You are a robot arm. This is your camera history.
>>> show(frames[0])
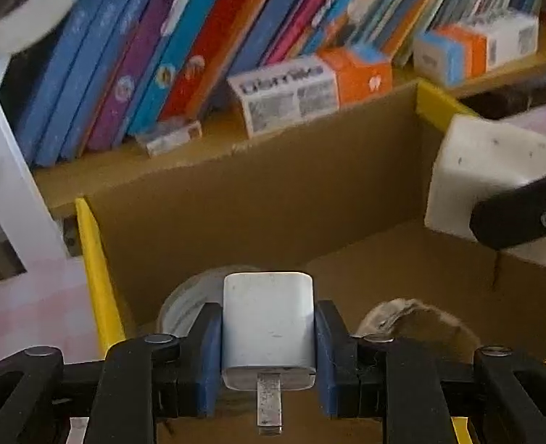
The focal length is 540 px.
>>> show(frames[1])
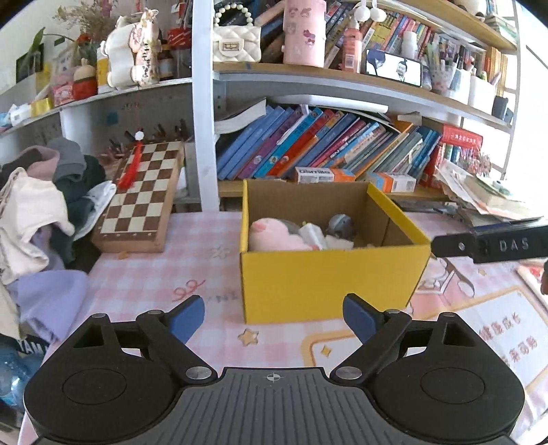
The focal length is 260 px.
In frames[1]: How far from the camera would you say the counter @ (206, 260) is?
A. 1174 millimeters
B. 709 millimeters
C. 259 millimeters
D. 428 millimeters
D
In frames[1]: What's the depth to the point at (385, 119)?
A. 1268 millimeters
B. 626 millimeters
B
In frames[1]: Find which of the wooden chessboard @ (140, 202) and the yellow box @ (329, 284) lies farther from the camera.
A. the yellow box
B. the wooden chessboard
B
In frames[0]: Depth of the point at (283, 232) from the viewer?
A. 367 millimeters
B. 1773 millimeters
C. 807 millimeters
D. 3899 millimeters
A
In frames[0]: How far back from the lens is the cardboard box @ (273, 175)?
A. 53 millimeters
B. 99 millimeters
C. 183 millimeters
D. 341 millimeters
D
